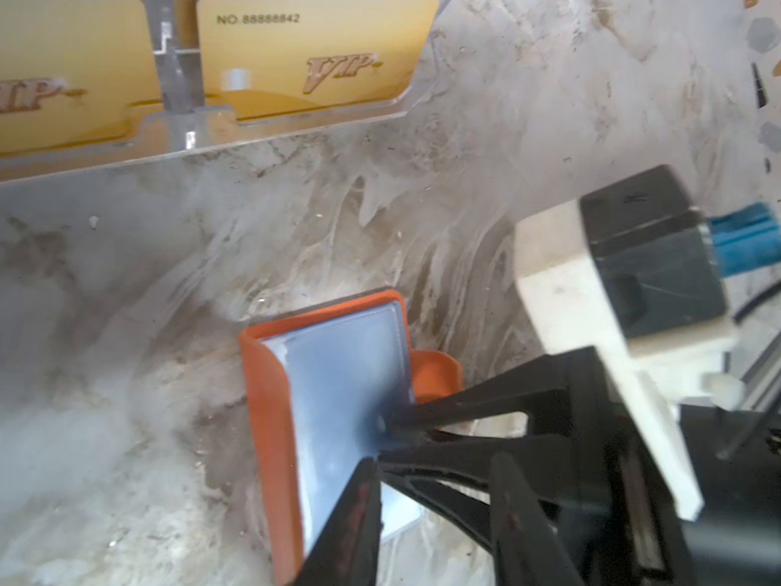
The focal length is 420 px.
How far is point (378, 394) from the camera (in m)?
0.187
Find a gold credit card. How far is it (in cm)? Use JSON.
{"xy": [295, 55], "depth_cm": 14.5}
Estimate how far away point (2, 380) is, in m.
0.126
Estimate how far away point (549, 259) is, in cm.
10.4
